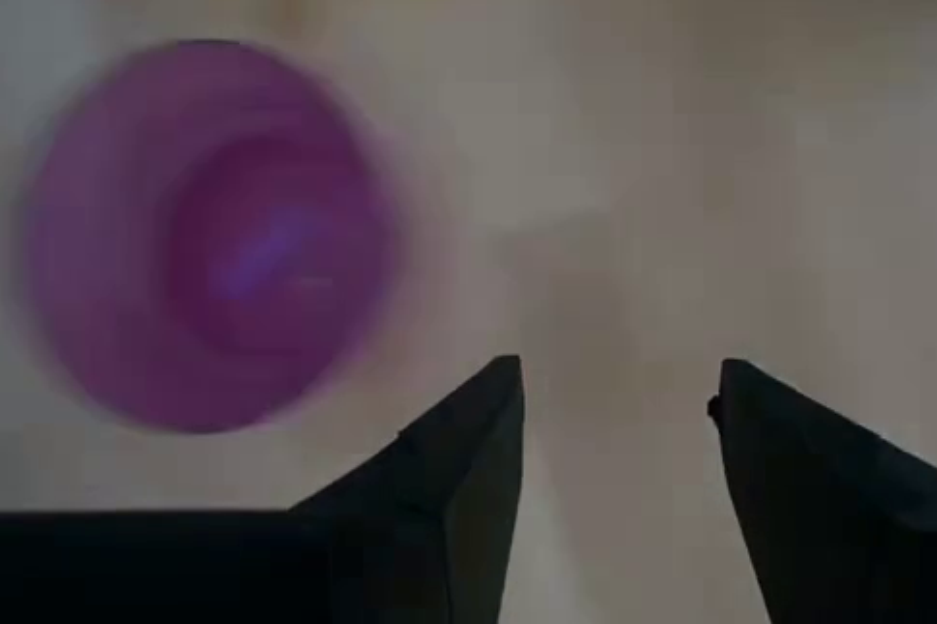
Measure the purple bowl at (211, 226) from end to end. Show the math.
Physical size: about 11.9 cm
Endpoints: (59, 357), (345, 118)
Size in the image = sqrt((345 - 59)^2 + (357 - 118)^2) = 373 px
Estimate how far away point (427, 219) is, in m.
0.228
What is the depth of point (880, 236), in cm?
21.9
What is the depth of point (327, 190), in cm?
22.9
